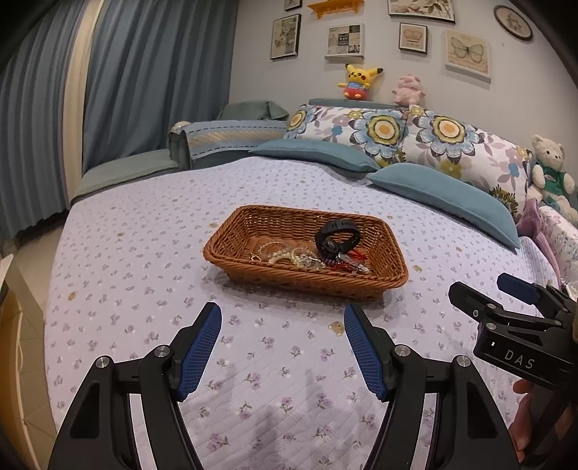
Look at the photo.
How wide should I open the fingers to get around the black watch?
7 cm
Kindly provide the distance between the brown wicker basket seen at (251, 226) and the toy bear seen at (408, 93).
115 cm
Which is the far one, the bedspread seen at (281, 395) or the toy bear seen at (408, 93)?
the toy bear
